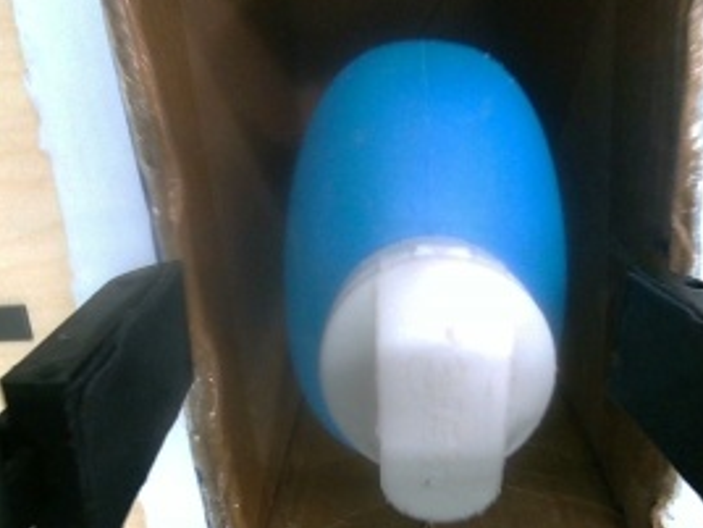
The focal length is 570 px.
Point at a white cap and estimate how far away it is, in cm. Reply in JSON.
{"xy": [439, 348], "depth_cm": 7.1}
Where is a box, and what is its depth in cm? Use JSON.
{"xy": [245, 14], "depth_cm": 17.5}
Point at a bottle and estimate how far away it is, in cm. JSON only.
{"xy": [426, 266], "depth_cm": 7.7}
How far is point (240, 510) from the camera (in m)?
0.13
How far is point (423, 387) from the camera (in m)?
0.07
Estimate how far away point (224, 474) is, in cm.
12.4
